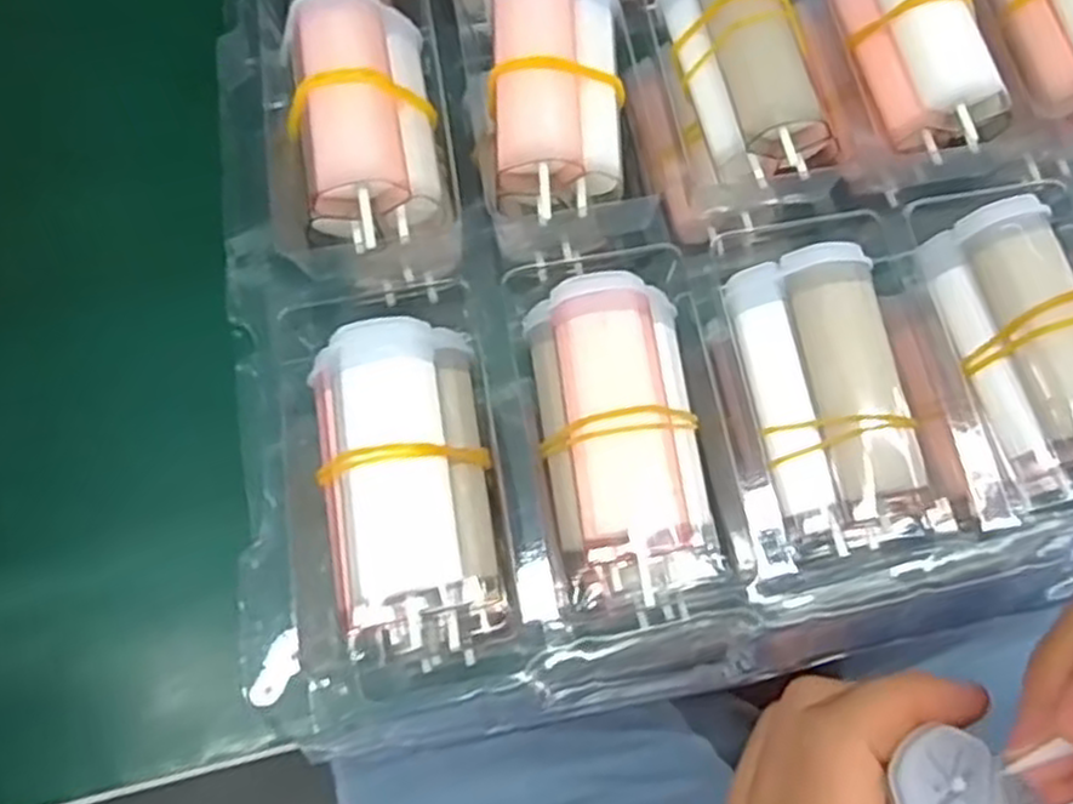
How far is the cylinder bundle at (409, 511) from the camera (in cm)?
19.4
